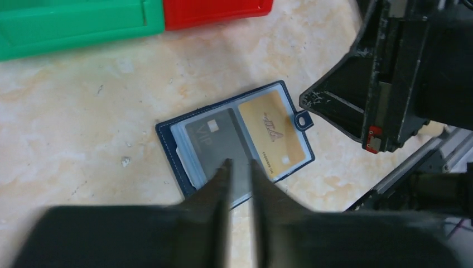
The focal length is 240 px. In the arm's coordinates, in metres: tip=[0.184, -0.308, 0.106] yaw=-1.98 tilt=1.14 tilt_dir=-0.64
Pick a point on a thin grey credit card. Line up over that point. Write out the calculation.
Thin grey credit card: pixel (214, 132)
Spot straight below the gripper: (201, 172)
Gap right in the picture ≈ 0.011 m
Gap up in the picture ≈ 0.038 m
Picture right, in the arm's axes = (cos(yaw), sin(yaw)) = (cos(-1.98), sin(-1.98)) = (-0.398, -0.917)
Picture up, in the arm's axes = (-sin(yaw), cos(yaw)) = (0.917, -0.398)
Move = gap right × picture right + gap up × picture up = 0.011 × (-0.398, -0.917) + 0.038 × (0.917, -0.398) = (0.030, -0.025) m
Goal = tip + move = (0.184, -0.308) + (0.030, -0.025) = (0.214, -0.333) m
Distance to move = √(0.030² + (-0.025)²) = 0.039 m
Lined up before moving (within 0.02 m)? 0.039 ≥ 0.02, so no
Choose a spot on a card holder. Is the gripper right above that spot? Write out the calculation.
Card holder: pixel (249, 128)
Spot straight below the gripper: (201, 172)
Gap right in the picture ≈ 0.048 m
Gap up in the picture ≈ 0.047 m
Picture right, in the arm's axes = (cos(yaw), sin(yaw)) = (cos(-1.98), sin(-1.98)) = (-0.398, -0.917)
Picture up, in the arm's axes = (-sin(yaw), cos(yaw)) = (0.917, -0.398)
Move = gap right × picture right + gap up × picture up = 0.048 × (-0.398, -0.917) + 0.047 × (0.917, -0.398) = (0.024, -0.063) m
Goal = tip + move = (0.184, -0.308) + (0.024, -0.063) = (0.208, -0.371) m
Distance to move = √(0.024² + (-0.063)²) = 0.067 m
Lined up (within 0.02 m)? 0.067 ≥ 0.02, so no
